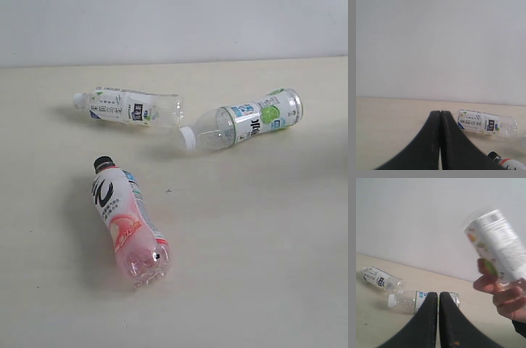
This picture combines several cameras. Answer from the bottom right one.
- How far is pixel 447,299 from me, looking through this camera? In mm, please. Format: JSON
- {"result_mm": 104}
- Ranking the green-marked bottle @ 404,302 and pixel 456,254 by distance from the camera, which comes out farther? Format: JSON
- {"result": "pixel 456,254"}
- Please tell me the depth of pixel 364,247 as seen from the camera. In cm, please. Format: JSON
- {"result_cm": 88.9}
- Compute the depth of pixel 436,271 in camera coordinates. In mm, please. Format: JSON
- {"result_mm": 825}
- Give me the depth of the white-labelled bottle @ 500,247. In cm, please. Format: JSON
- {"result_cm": 21.9}
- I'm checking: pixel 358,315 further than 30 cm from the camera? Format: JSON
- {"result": true}
